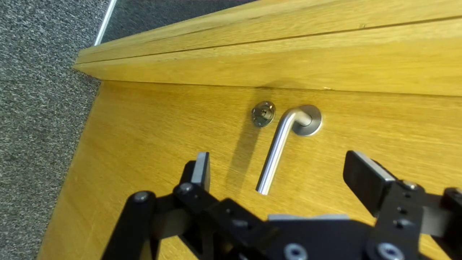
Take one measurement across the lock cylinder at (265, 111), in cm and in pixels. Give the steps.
Real size ≈ 4.7 cm
Opposite edges: (252, 122), (274, 105)
Size in the image = √((274 − 252)² + (122 − 105)²) = 28 px
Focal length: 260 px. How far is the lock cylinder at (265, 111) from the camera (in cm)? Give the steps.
Distance = focal length × real size / size in the image = 260 × 4.7 / 28 = 43.6 cm
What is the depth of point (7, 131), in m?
0.962
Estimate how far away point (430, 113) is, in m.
0.280
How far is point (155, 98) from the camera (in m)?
0.752
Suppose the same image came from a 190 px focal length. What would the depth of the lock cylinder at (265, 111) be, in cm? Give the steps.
Distance = focal length × real size / size in the image = 190 × 4.7 / 28 = 31.9 cm
